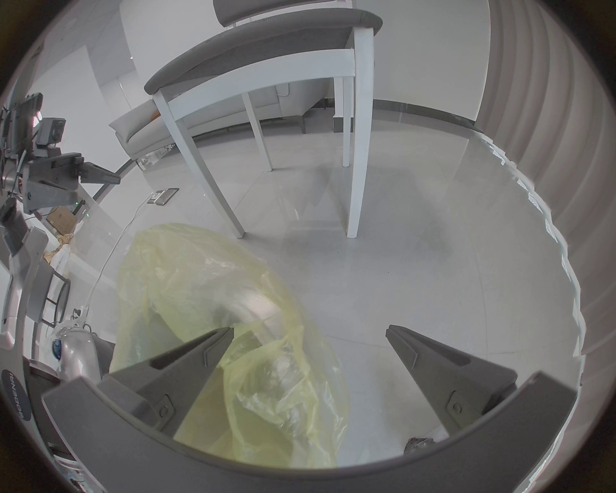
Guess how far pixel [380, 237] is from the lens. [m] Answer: 0.428 m.
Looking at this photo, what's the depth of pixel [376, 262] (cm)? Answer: 38.9 cm.
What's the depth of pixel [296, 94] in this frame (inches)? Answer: 27.3 in.
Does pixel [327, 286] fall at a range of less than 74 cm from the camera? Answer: Yes.
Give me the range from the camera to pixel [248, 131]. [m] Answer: 1.169 m.
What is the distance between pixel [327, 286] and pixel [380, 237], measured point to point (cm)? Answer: 19.9 cm.
